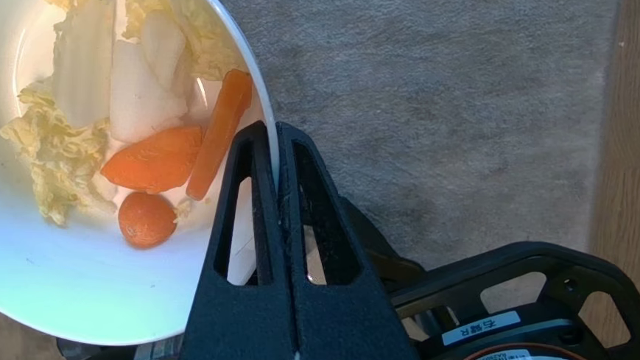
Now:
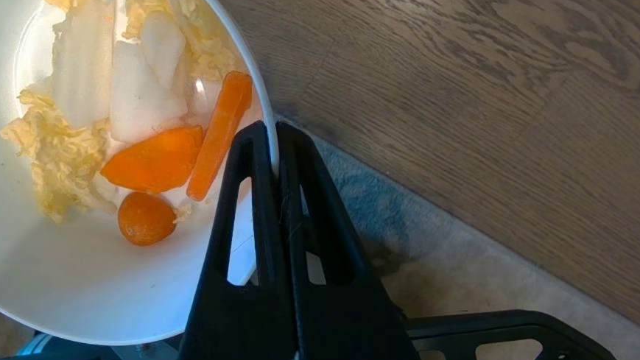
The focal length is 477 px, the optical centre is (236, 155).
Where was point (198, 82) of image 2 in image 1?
moved
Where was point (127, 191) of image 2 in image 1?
moved
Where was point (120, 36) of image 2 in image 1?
moved
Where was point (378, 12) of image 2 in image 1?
out of view
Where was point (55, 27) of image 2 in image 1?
moved
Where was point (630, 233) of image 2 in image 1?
out of view
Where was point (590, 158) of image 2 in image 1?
out of view
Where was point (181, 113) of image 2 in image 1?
moved
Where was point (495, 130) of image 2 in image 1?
[616, 4]
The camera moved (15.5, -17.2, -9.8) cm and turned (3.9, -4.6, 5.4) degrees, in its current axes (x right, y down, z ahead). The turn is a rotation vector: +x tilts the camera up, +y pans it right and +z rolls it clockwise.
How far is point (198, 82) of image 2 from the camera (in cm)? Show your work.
Same point in image 1: it moved, so can't triangulate
Depth by eye ~ 15.5 cm
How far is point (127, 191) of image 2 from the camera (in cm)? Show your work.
Same point in image 1: it moved, so can't triangulate
Depth by eye ~ 17.2 cm
